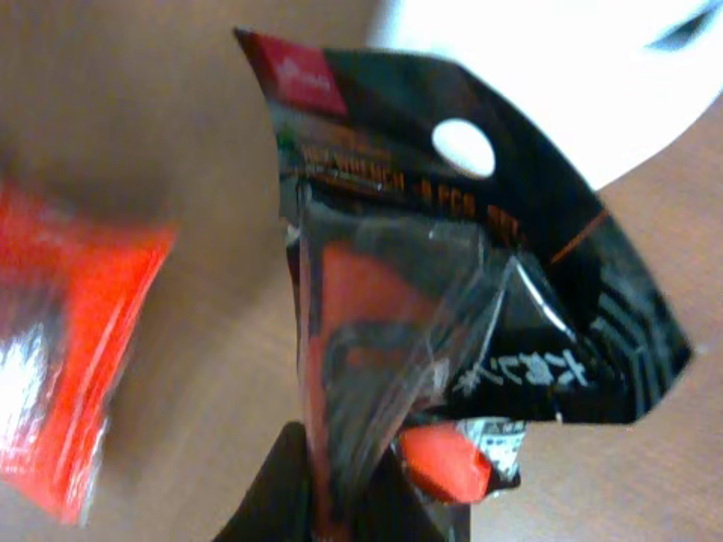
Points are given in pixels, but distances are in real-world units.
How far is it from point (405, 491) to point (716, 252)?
0.627 feet

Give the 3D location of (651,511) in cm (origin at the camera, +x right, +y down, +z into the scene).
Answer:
(11.1, 9.2, 19.4)

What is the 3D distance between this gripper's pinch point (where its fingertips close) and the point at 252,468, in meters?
0.116

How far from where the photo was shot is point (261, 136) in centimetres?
20.2

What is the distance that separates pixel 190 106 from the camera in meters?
0.202

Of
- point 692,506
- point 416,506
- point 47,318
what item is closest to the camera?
point 416,506

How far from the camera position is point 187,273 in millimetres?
199

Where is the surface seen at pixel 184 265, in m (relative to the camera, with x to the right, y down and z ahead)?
(-0.074, -0.002, 0.199)

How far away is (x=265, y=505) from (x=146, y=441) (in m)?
0.159

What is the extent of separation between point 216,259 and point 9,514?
137 mm

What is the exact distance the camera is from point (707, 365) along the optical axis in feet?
0.647

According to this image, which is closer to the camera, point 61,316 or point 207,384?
point 61,316

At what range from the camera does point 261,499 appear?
6.3 centimetres

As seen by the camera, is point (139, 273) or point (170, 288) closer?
point (139, 273)

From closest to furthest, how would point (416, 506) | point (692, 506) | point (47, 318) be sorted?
point (416, 506) < point (47, 318) < point (692, 506)

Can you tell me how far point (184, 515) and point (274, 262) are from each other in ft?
0.359

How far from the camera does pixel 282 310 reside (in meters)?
0.198

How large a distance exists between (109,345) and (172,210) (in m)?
0.065

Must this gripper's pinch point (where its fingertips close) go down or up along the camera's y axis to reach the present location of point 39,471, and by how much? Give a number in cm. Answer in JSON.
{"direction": "down", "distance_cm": 3.6}

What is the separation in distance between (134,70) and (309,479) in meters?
0.197

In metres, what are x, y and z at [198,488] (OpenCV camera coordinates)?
(-0.067, 0.089, 0.194)

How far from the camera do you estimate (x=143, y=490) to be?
0.637 feet

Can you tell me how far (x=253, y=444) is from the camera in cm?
19.5

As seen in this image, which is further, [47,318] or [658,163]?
[658,163]

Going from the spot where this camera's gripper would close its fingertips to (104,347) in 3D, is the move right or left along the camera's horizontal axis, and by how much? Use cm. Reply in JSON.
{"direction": "left", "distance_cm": 8.1}

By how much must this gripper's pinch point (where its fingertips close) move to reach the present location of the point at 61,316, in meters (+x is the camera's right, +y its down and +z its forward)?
(-0.094, -0.019, 0.061)

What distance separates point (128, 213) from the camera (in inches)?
7.88
